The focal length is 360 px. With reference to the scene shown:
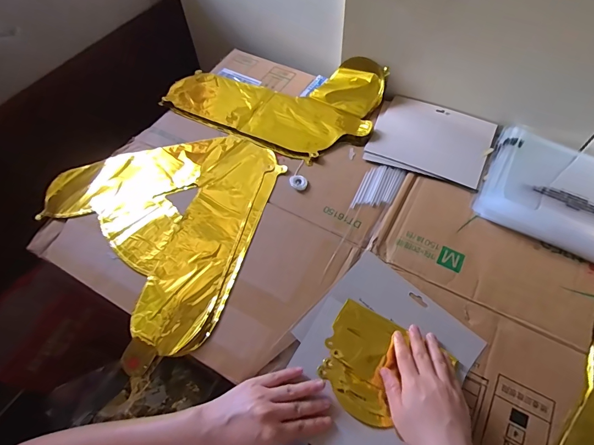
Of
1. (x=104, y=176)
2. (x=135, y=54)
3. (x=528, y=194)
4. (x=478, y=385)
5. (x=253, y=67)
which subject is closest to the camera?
(x=478, y=385)

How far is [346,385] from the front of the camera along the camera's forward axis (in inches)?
17.85

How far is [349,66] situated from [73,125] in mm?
801

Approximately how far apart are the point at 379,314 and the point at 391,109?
1.325 feet

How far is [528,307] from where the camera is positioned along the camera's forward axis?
49.0cm

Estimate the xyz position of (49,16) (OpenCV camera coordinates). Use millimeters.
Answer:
(-543, -452, 793)

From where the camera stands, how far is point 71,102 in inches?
38.24

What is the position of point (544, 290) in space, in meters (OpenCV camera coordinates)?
(0.343, 0.095, 0.502)

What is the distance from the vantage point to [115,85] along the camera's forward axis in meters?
1.056

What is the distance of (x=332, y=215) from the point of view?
580mm

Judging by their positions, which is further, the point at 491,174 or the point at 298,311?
the point at 491,174

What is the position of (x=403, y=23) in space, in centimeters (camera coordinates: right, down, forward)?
(18.3, -34.4, 62.5)

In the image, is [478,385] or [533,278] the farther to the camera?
[533,278]

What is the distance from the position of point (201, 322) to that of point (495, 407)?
1.261ft

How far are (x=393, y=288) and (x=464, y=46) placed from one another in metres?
0.437

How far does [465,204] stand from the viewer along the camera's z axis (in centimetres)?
58.7

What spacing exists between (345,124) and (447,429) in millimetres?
502

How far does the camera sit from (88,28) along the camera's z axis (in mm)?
897

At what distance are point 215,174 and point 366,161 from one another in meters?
0.266

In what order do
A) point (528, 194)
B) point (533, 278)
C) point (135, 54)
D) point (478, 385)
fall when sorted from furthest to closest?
point (135, 54) > point (528, 194) > point (533, 278) > point (478, 385)

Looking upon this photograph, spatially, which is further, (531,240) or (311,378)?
(531,240)

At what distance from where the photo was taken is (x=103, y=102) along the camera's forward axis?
1.065 metres

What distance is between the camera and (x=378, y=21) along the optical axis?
0.635m
